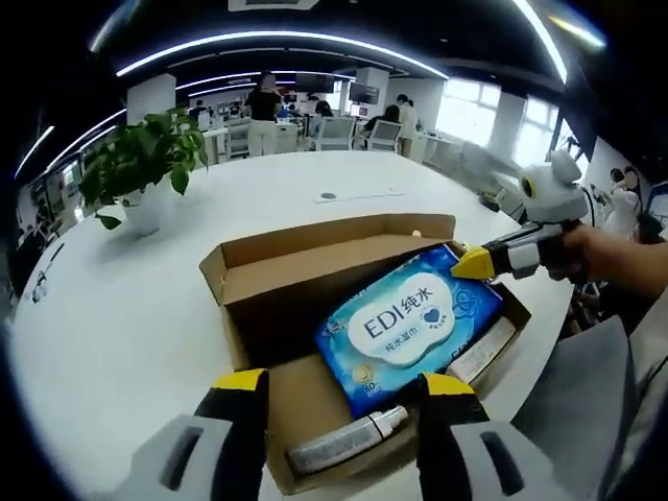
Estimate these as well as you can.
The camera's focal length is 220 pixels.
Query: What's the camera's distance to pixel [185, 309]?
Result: 25.1 centimeters
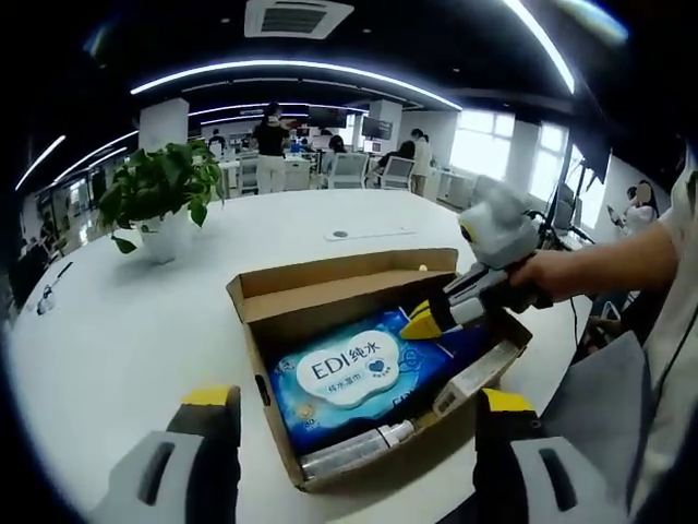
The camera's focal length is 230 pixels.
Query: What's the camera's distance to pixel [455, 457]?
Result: 17.9 centimeters
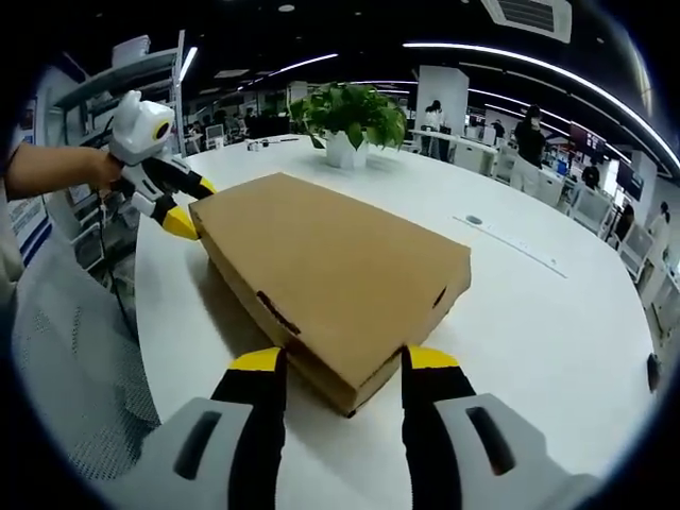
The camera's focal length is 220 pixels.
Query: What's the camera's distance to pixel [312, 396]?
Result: 15.6 centimeters
